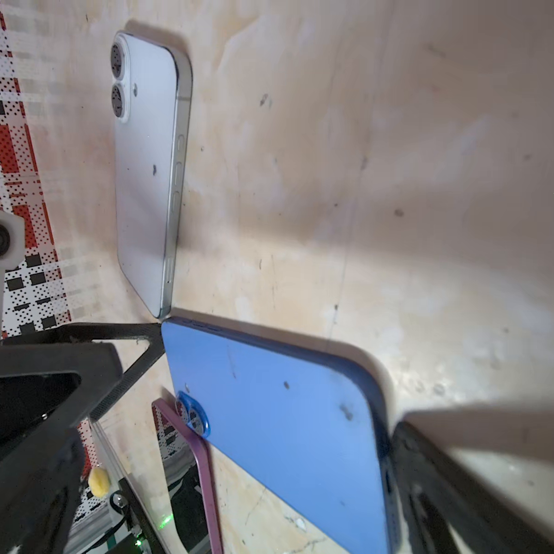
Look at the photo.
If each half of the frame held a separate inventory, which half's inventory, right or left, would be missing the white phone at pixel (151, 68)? Right.
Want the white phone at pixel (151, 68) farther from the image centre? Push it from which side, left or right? Right.
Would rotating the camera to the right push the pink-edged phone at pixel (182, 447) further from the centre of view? Yes.
